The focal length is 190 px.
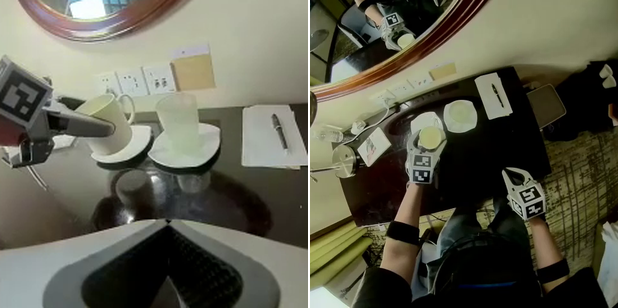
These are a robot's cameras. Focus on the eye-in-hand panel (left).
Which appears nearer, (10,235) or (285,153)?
(285,153)

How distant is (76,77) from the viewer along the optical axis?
2.105 feet

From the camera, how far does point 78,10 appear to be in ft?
1.515

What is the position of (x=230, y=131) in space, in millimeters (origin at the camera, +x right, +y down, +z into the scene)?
(167, -46, 400)

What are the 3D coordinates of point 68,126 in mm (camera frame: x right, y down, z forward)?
(-126, -38, 272)

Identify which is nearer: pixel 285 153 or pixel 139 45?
pixel 285 153

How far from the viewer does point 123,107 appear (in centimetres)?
64.2

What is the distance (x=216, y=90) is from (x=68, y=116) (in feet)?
1.244

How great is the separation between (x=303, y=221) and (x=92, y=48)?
66.1cm

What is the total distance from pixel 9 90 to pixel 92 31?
15.26 inches

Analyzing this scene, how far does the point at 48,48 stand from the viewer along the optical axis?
60.7cm

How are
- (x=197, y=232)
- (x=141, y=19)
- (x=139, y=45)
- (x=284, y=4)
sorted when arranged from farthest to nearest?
(x=139, y=45), (x=141, y=19), (x=284, y=4), (x=197, y=232)

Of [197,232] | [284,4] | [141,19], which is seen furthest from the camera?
[141,19]

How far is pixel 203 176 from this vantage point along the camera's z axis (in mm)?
327

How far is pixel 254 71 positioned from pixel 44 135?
46.4 centimetres

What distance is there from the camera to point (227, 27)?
366 mm

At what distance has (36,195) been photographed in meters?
0.410

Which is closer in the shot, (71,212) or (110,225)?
(110,225)

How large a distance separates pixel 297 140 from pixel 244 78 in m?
0.210

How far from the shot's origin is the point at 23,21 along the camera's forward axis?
1.873 ft

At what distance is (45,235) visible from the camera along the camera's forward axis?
0.316 m

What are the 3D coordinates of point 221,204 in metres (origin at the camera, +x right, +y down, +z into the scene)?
(0.097, 0.076, 0.274)

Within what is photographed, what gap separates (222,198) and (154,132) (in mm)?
258
